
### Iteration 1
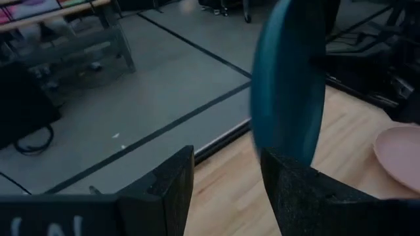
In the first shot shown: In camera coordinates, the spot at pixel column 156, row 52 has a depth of 311 centimeters.
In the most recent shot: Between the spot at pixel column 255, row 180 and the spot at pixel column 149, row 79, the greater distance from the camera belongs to the spot at pixel column 149, row 79.

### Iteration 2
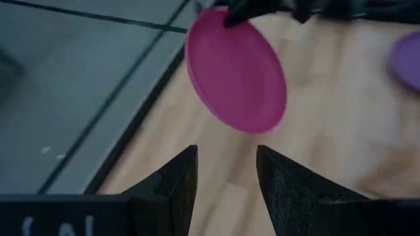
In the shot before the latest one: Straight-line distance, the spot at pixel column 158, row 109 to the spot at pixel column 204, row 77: 70 centimeters.
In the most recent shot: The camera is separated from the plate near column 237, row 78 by 34 centimeters.
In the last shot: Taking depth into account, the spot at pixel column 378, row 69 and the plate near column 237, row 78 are 39 centimeters apart.
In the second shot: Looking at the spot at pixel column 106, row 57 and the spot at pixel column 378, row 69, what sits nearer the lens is the spot at pixel column 378, row 69.
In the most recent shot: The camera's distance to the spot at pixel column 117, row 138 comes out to 50 centimeters.
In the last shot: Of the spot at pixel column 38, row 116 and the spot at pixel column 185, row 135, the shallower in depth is the spot at pixel column 185, row 135.
